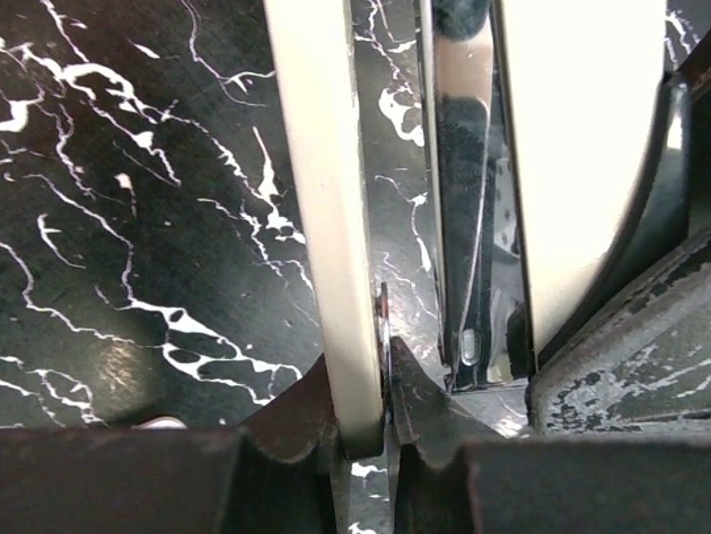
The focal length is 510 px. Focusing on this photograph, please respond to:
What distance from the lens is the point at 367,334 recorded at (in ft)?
0.28

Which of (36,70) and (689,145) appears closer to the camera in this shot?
(689,145)

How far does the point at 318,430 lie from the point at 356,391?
0.035 feet

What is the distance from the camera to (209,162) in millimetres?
248

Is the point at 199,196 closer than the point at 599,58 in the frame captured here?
No

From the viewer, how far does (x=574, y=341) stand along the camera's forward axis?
0.08m

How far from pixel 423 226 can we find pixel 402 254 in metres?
0.02

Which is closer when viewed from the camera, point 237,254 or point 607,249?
point 607,249

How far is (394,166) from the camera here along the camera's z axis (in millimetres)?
278

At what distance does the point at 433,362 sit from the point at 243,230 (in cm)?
12.8

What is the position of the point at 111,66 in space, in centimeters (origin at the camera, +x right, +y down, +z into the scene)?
(-10.8, -8.9, 23.3)

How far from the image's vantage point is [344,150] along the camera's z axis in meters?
0.07

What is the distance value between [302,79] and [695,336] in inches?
2.74

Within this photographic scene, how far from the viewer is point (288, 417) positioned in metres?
0.09

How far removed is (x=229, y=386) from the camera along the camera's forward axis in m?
0.26

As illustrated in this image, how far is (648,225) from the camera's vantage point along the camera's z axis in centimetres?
7.6

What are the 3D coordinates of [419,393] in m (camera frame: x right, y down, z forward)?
(0.012, 0.024, 0.097)

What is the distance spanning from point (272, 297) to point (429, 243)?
0.09m

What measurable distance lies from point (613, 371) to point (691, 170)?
0.113 ft

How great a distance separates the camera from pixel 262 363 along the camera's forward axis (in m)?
0.26

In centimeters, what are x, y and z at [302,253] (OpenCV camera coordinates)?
(-2.7, -0.7, 26.4)
